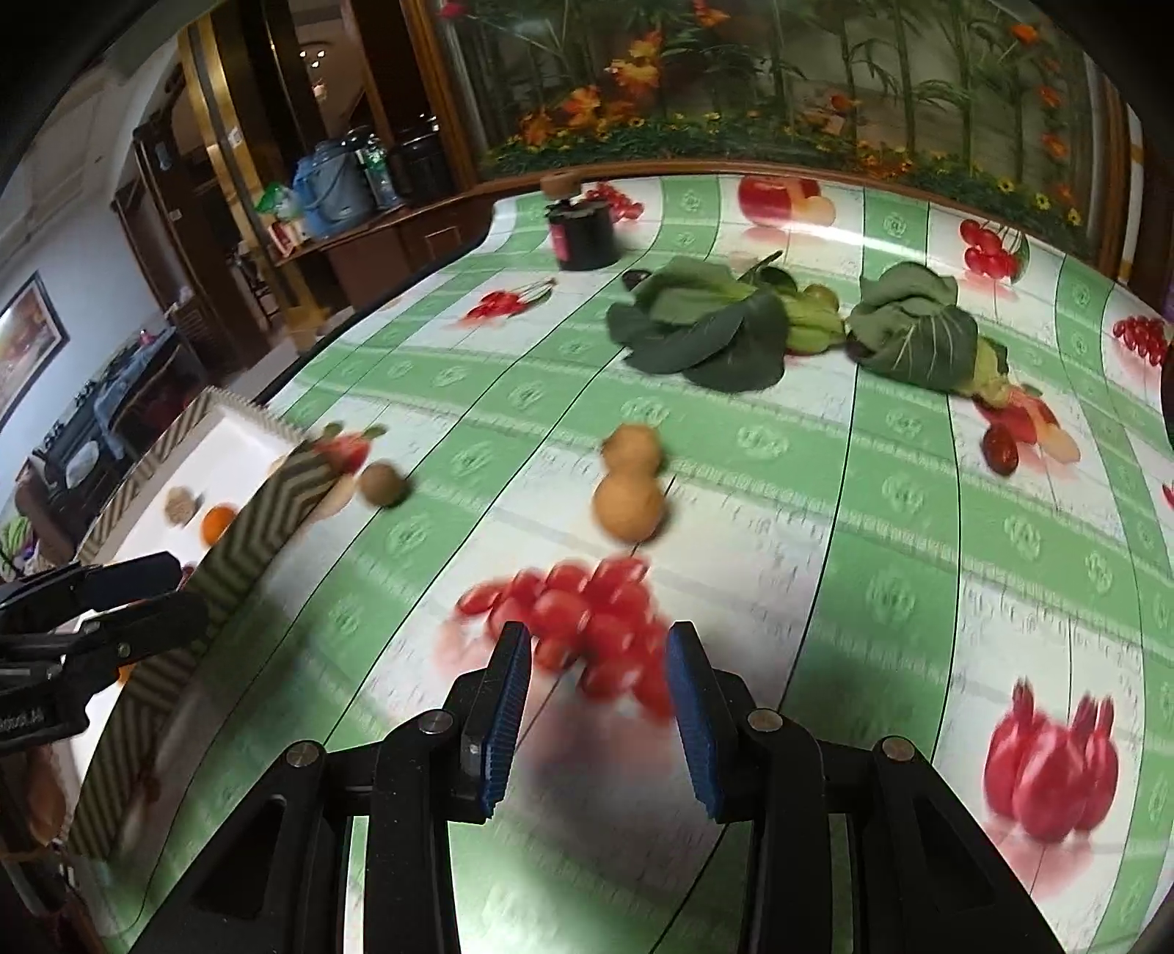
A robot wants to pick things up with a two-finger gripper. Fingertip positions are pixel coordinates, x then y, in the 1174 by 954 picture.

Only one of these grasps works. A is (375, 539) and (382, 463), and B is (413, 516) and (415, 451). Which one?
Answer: A

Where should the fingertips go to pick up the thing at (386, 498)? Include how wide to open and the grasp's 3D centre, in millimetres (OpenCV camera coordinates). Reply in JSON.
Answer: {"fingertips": [[337, 536], [438, 454]], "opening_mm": 66, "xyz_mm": [-100, -14, 207]}

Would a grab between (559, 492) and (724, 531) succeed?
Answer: Yes

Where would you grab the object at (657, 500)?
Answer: [[570, 530], [694, 509]]

